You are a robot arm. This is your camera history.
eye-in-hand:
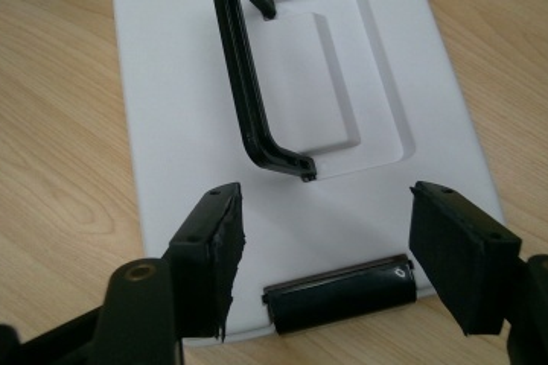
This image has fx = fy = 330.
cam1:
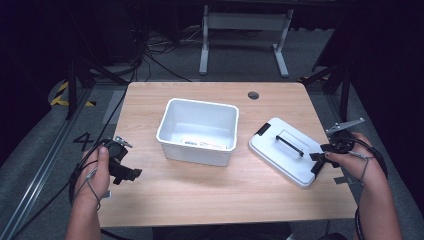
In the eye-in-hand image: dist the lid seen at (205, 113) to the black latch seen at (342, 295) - 119 millimetres
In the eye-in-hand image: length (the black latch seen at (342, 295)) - 70 millimetres
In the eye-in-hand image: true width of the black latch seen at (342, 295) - 21 millimetres
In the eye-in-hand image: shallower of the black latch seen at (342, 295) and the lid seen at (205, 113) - the black latch
